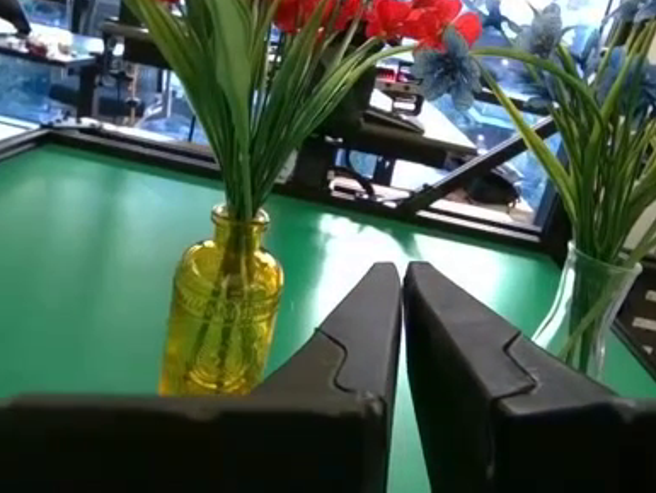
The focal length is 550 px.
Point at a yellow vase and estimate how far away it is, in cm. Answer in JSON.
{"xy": [220, 318], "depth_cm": 32.6}
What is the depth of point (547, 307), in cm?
65.1
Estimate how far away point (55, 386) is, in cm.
35.3
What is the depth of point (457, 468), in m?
0.07
